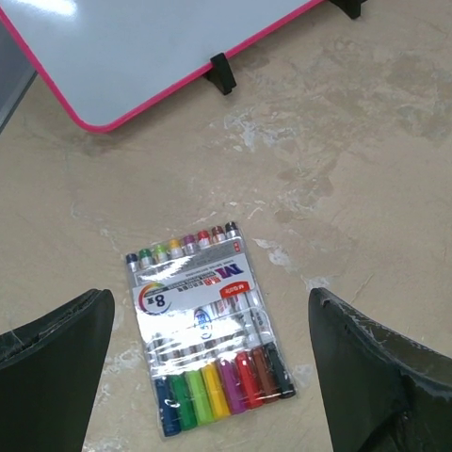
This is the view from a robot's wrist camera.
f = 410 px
A grasp on the marker pack requires a jaw opening of about 9.6 cm.
The overall length of the marker pack works out to 14.1 cm.
